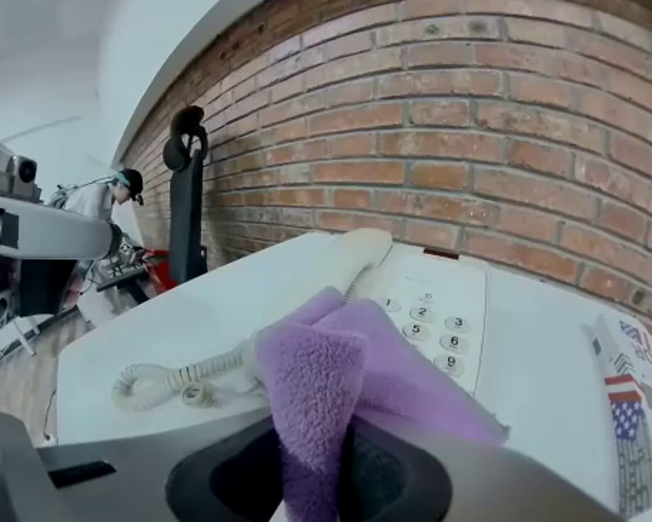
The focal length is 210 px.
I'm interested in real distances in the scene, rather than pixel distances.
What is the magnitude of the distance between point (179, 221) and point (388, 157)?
2.157 ft

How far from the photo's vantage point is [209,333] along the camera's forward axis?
21.9cm

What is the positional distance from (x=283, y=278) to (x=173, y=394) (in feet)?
0.780

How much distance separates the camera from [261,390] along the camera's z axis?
14.2 cm

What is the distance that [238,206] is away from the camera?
2.551 feet

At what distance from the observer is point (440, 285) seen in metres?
0.184

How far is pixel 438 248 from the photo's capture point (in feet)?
1.421

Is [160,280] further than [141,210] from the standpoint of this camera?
No

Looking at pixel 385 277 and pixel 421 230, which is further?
pixel 421 230

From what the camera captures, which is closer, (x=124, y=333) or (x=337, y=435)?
(x=337, y=435)

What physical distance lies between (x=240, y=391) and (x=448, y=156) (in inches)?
18.94

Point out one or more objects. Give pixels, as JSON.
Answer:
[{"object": "coiled cord", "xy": [170, 378]}]

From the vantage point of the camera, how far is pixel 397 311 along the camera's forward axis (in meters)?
0.167

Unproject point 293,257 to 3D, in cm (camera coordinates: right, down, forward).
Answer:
(-6.6, -0.8, 43.5)

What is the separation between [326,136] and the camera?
499mm

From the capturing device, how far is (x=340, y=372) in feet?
0.231

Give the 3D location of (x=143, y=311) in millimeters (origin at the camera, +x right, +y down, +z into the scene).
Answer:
(-281, 68, 261)

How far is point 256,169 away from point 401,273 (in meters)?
0.628
